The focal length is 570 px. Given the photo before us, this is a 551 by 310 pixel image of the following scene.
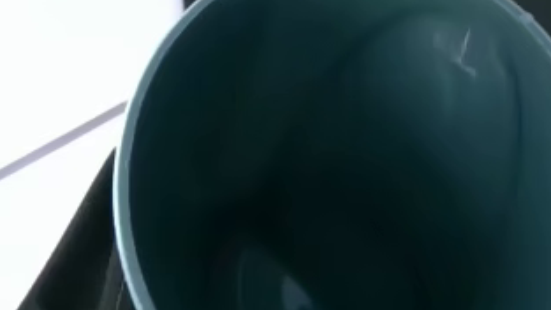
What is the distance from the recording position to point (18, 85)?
35.8cm

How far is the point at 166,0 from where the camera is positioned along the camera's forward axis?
40.2 cm

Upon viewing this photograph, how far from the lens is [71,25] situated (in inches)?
14.26

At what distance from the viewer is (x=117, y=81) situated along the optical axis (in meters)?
0.403

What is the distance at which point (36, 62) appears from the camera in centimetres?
35.8
